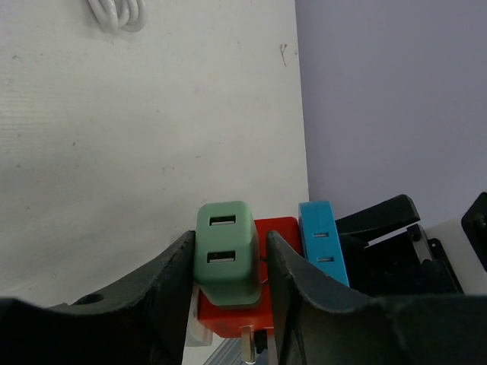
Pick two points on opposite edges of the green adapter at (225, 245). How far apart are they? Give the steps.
Actual size ≈ 5.1 cm
Endpoints: (223, 203), (229, 307)
Apparent size = √((229 - 223)² + (307 - 203)²) = 104 px
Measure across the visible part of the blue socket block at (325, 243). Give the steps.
Actual size ≈ 1.8 cm
Endpoints: (304, 249), (338, 241)
Apparent size = √((338 - 304)² + (249 - 241)²) = 35 px
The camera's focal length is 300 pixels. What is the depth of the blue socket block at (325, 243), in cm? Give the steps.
Depth = focal length · actual size / apparent size = 300 · 1.8 / 35 = 15.4 cm
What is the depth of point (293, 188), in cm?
66.4
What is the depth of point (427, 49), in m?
0.606
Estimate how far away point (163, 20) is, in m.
0.327
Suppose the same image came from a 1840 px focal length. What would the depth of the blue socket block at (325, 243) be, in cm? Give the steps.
Depth = focal length · actual size / apparent size = 1840 · 1.8 / 35 = 94.6 cm
